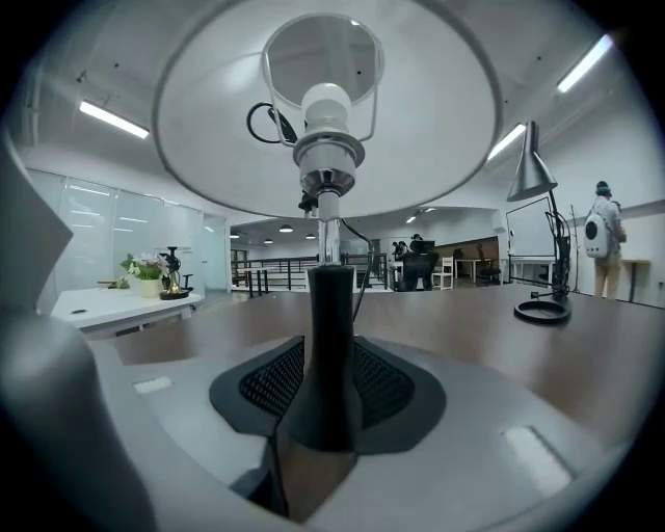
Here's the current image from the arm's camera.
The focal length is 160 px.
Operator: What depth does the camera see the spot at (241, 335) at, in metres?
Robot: 0.268 metres
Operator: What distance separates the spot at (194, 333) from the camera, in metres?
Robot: 0.248 metres
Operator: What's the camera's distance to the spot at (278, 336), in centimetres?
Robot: 27.3 centimetres
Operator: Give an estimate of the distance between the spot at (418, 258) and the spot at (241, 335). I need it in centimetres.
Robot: 206.7 centimetres
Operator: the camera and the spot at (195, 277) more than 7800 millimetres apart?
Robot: No
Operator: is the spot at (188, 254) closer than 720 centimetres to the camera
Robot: Yes
